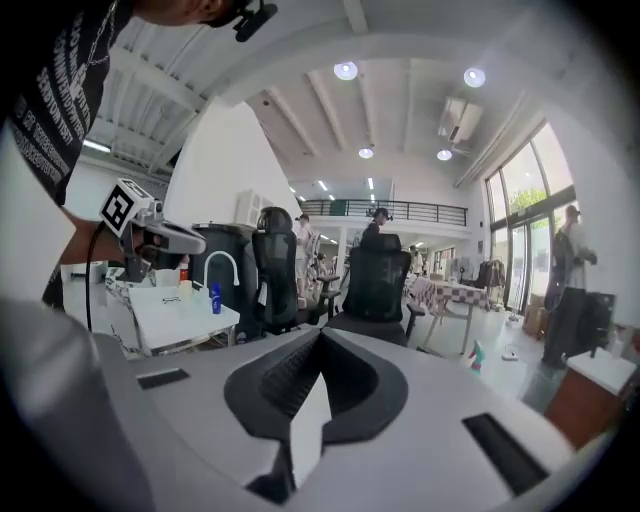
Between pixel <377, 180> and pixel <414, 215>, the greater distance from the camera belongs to pixel <377, 180>.
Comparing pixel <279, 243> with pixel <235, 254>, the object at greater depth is pixel <235, 254>.
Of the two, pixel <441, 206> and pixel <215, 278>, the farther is pixel <441, 206>.
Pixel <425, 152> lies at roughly 502cm from the camera.
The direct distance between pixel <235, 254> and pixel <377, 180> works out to 746cm.
